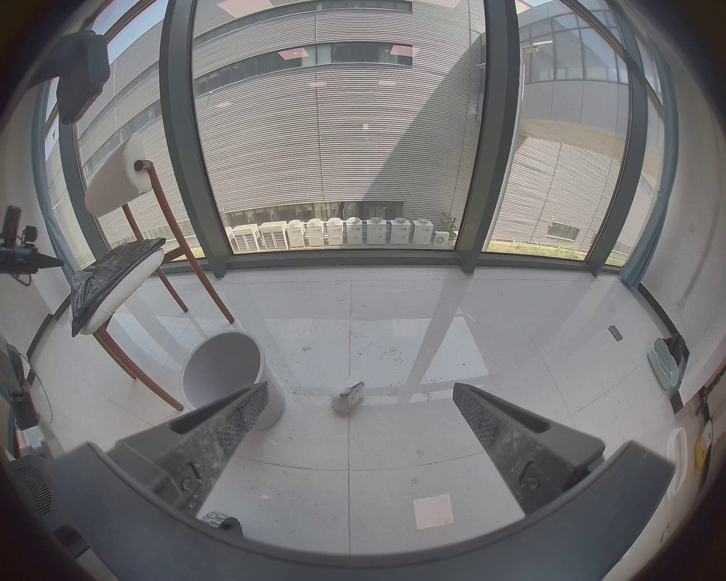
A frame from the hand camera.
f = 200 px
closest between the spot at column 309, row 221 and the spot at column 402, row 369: spot at column 402, row 369
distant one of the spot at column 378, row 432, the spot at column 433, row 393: spot at column 433, row 393
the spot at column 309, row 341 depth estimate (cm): 71.3
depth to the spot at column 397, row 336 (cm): 72.7
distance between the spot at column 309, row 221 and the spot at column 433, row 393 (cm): 97.0
